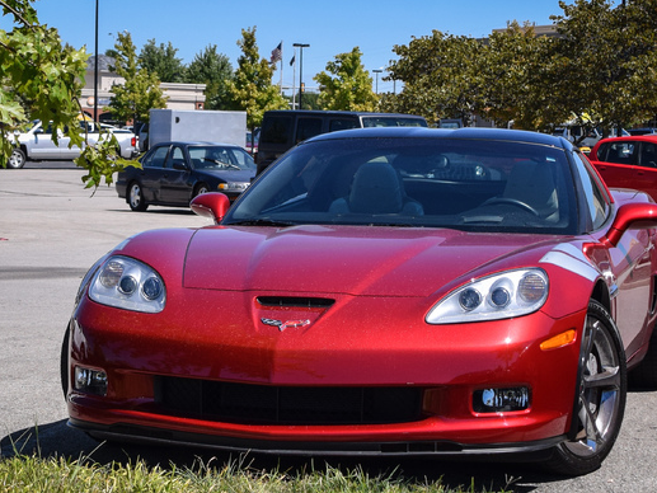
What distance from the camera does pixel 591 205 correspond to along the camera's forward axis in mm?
5491

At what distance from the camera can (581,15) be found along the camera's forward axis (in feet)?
108

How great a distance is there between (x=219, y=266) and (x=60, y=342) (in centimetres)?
346

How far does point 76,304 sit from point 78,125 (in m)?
1.49

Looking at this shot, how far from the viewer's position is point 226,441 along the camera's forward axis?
4112 millimetres

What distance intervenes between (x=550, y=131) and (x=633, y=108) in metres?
5.16

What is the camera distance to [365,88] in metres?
73.6

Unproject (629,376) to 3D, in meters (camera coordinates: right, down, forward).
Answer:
(1.71, 0.74, 6.47)

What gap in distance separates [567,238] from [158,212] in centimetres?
1896

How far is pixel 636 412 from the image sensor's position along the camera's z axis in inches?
229

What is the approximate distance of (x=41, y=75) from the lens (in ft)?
18.7

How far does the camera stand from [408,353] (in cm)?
399

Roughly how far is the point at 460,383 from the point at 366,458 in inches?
21.1

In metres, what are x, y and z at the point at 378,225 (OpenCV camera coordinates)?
(0.23, -0.10, 5.28)

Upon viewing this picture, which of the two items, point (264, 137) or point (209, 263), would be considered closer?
point (209, 263)

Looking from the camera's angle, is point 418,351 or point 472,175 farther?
point 472,175

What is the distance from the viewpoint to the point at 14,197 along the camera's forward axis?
86.2ft

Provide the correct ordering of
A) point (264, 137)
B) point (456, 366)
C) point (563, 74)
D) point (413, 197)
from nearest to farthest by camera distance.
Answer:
point (456, 366) < point (413, 197) < point (264, 137) < point (563, 74)

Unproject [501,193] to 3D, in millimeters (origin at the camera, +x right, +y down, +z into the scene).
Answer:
(827, -252, 5473)

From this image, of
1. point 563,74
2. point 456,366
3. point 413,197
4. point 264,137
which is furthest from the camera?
point 563,74

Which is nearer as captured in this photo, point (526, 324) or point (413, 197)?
point (526, 324)

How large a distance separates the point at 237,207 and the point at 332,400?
5.86 ft

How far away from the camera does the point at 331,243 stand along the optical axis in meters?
4.72
